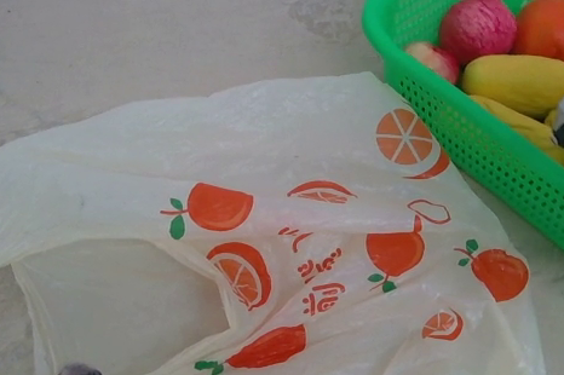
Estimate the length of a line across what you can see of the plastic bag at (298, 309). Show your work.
True span ≈ 35.0 cm
Edges: (36, 353), (530, 272)
Span in pixels = √((530 − 36)² + (353 − 272)²) = 501 px
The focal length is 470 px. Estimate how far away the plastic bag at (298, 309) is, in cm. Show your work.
Distance = focal length × true span / span in pixels = 470 × 35.0 / 501 = 32.8 cm
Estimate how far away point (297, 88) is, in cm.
36.0
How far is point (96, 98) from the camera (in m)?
0.420
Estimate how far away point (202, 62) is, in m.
0.453
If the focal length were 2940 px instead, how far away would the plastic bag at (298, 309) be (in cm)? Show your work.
Distance = focal length × true span / span in pixels = 2940 × 35.0 / 501 = 205.4 cm
